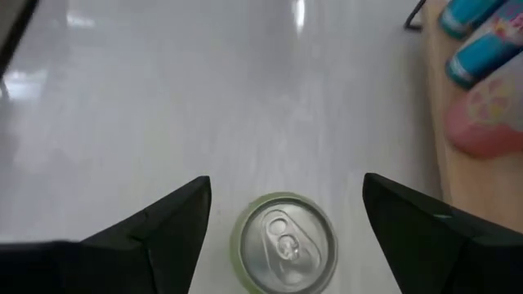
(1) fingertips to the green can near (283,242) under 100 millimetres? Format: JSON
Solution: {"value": true}
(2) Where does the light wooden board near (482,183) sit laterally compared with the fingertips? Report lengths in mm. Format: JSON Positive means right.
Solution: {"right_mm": 201}
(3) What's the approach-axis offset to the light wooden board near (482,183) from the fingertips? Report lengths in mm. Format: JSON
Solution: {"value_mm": 125}
